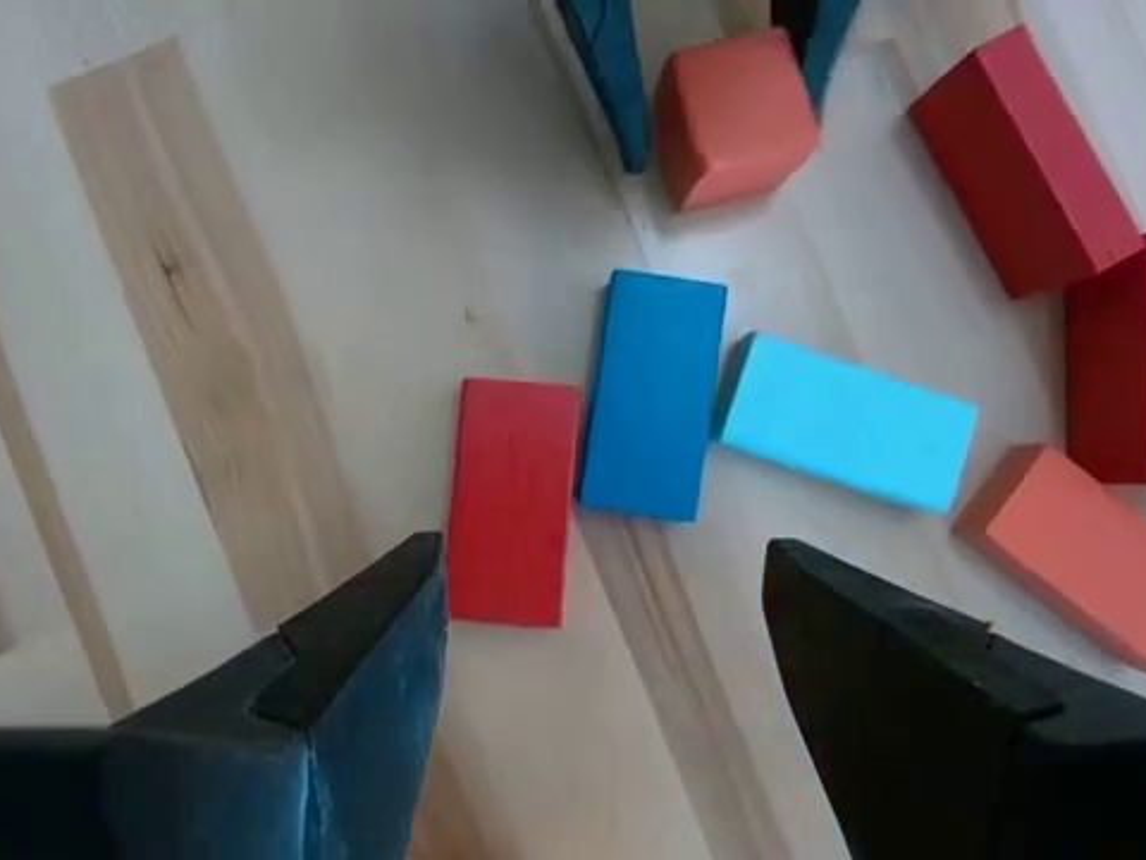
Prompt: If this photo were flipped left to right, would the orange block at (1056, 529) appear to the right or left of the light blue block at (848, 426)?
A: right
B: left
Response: B: left

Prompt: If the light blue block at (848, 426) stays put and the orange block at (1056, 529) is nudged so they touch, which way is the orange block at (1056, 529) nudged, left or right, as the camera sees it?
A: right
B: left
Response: B: left

